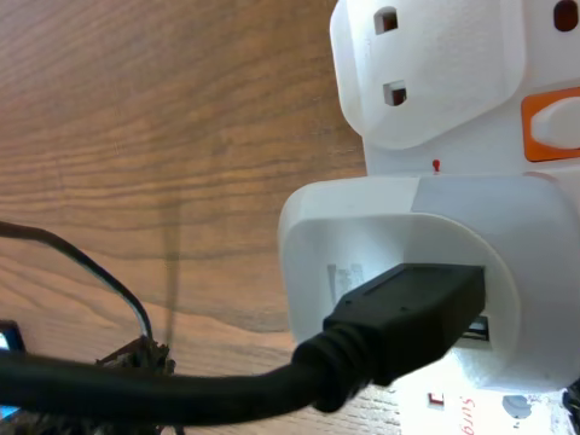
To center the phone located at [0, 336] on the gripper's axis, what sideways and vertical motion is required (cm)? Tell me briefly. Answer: It's 28.5cm left and 15.4cm down in the gripper's frame.
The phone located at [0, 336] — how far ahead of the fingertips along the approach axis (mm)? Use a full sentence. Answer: Depth-wise, along the approach, the phone located at [0, 336] lies in front of the fingers by 178mm.
